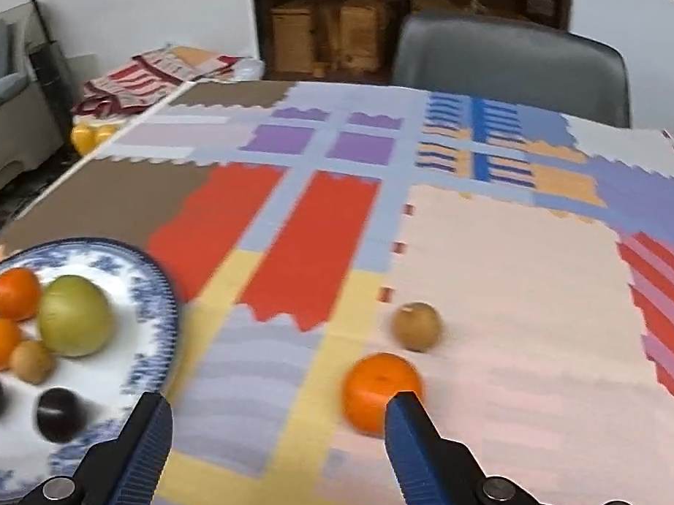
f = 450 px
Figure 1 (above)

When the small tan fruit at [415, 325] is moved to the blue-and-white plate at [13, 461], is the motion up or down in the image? down
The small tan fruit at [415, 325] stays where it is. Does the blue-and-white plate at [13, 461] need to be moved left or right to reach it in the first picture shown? right
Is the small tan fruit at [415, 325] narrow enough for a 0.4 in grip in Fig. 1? Nope.
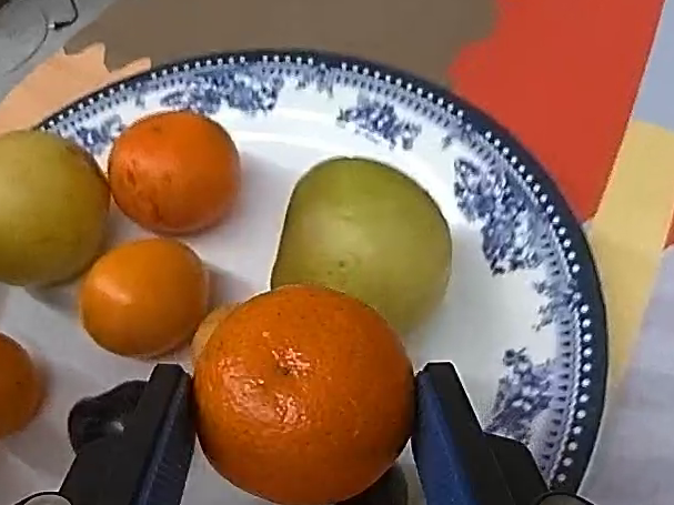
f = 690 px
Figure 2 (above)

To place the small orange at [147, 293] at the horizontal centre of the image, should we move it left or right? right
